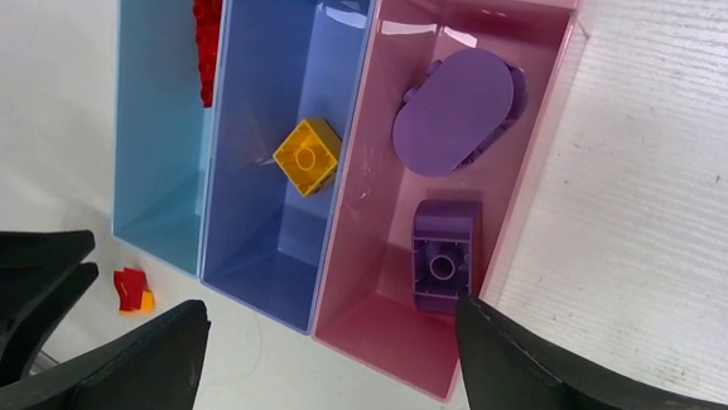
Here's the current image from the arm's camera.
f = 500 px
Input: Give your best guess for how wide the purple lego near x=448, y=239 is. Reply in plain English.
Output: roughly 34 mm
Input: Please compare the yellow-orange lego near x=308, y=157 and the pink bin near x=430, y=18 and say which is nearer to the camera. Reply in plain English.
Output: The pink bin, by the look of it.
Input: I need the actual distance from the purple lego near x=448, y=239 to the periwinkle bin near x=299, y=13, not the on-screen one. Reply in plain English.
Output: 145 mm or so.
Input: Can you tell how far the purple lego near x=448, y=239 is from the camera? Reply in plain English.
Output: The camera is 247 mm from the purple lego near x=448, y=239.
